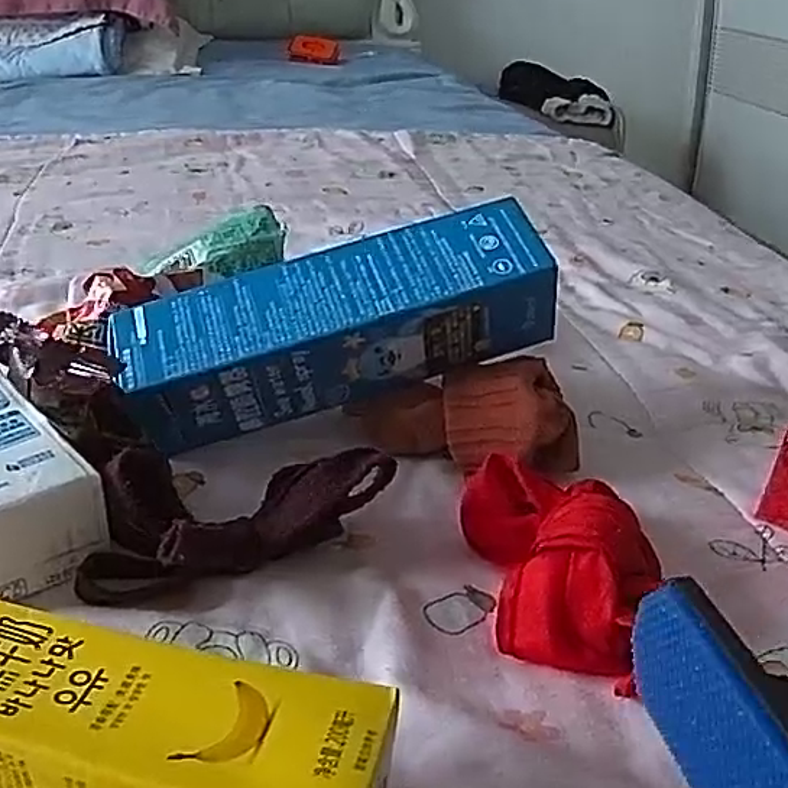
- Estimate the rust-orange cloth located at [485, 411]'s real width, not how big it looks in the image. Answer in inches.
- 1.5 in
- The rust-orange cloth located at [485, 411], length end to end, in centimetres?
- 9.1 cm
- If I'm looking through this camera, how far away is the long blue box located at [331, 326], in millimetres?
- 334 mm
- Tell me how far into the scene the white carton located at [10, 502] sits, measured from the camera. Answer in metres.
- 0.266 m
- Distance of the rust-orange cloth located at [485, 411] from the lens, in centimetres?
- 33.9 cm
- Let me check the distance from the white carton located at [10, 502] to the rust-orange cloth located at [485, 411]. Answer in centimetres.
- 18.1 cm
